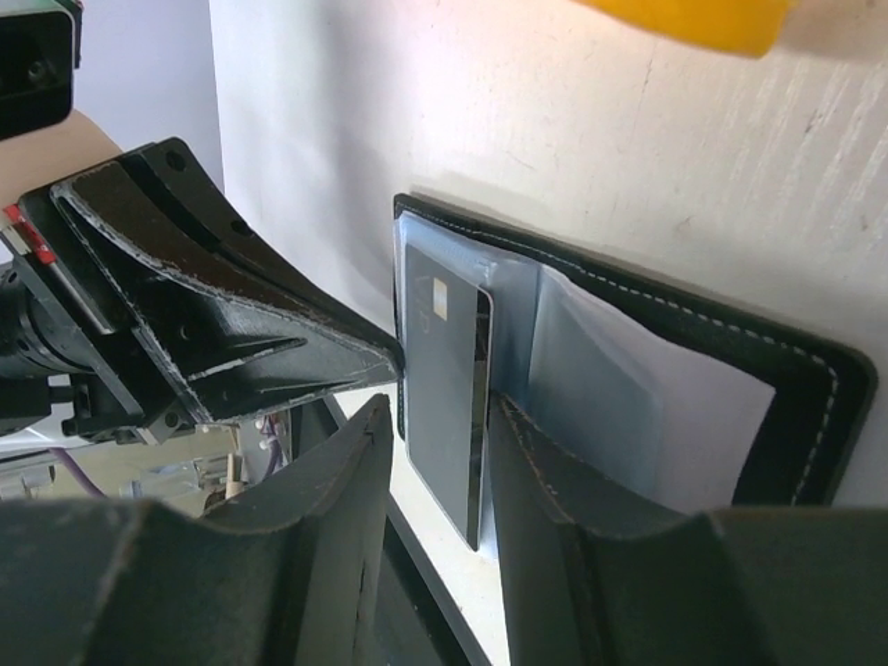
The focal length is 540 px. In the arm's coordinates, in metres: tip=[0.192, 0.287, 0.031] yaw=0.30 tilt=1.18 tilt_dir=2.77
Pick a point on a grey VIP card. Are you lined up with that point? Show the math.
Grey VIP card: pixel (448, 312)
Spot straight below the gripper: (463, 399)
Error right in the image ≈ -0.003 m
Error up in the image ≈ 0.025 m
Image right, in the arm's axes = (cos(yaw), sin(yaw)) = (cos(0.30), sin(0.30)) = (0.955, 0.296)
Image up, in the arm's axes = (-sin(yaw), cos(yaw)) = (-0.296, 0.955)
Move = error right × image right + error up × image up = -0.003 × (0.955, 0.296) + 0.025 × (-0.296, 0.955) = (-0.010, 0.023) m
New position = tip + move = (0.192, 0.287) + (-0.010, 0.023) = (0.182, 0.310) m
Length of the move = √((-0.010)² + 0.023²) = 0.025 m
Lined up (within 0.02 m)? 0.025 ≥ 0.02, so no
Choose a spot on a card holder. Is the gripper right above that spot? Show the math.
Card holder: pixel (822, 380)
Spot straight below the gripper: (463, 399)
Error right in the image ≈ 0.081 m
Error up in the image ≈ 0.028 m
Image right, in the arm's axes = (cos(yaw), sin(yaw)) = (cos(0.30), sin(0.30)) = (0.955, 0.296)
Image up, in the arm's axes = (-sin(yaw), cos(yaw)) = (-0.296, 0.955)
Move = error right × image right + error up × image up = 0.081 × (0.955, 0.296) + 0.028 × (-0.296, 0.955) = (0.069, 0.051) m
New position = tip + move = (0.192, 0.287) + (0.069, 0.051) = (0.261, 0.338) m
Length of the move = √(0.069² + 0.051²) = 0.086 m
Lined up (within 0.02 m)? 0.086 ≥ 0.02, so no
